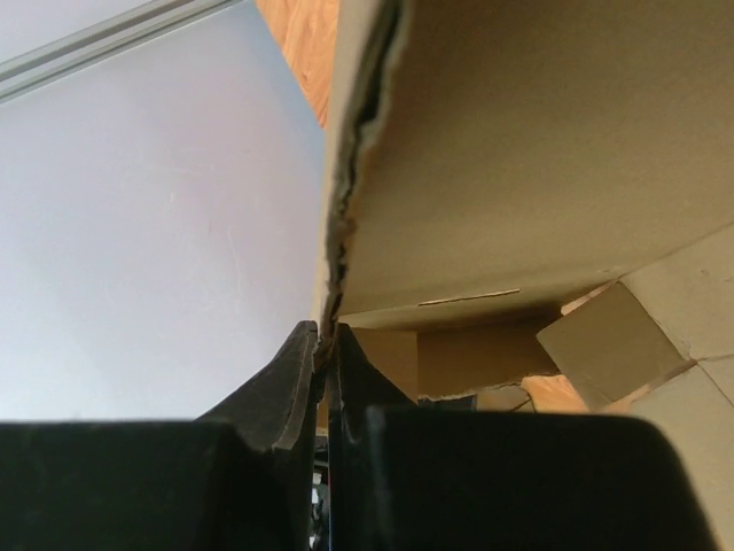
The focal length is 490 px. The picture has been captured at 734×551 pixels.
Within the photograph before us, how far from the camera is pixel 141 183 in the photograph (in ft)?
2.035

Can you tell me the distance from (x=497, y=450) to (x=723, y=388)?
284mm

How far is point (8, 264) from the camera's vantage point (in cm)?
57.7

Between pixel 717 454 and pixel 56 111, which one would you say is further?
pixel 56 111

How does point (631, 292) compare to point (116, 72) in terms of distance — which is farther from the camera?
point (116, 72)

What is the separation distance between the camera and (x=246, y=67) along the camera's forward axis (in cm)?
65.7

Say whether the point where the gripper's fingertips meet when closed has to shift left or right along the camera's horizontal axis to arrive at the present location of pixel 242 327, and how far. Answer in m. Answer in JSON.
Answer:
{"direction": "left", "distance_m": 0.151}

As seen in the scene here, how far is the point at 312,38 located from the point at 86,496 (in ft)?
1.830

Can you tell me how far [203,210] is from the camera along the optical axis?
64.3 centimetres

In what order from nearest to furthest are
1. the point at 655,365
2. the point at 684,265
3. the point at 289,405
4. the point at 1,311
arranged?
the point at 289,405
the point at 684,265
the point at 655,365
the point at 1,311

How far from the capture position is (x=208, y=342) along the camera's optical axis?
64.6 centimetres

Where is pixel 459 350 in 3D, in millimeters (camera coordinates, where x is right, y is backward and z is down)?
(56, -311, 46)

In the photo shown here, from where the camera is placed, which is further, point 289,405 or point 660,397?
point 660,397

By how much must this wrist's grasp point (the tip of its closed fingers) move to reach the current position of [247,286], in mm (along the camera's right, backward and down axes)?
(-145, -511, -2)

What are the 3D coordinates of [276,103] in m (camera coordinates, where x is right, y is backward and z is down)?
(-0.126, -0.668, -0.237)

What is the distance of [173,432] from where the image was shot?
32 mm

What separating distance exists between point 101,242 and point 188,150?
0.166 m

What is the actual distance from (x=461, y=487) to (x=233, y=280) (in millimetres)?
651

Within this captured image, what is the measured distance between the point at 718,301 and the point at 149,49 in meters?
0.665

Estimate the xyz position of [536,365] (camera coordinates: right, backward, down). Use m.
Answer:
(0.106, -0.323, 0.057)

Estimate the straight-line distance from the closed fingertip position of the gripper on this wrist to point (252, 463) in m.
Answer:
0.105

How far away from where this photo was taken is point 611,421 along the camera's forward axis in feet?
0.117

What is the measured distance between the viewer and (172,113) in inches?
24.84

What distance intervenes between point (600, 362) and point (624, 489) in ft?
0.949

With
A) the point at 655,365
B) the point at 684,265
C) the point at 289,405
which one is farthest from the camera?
the point at 655,365

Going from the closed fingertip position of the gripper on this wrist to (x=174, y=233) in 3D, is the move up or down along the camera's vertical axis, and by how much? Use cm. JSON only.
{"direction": "up", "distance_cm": 7.3}

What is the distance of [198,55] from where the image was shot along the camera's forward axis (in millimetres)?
640
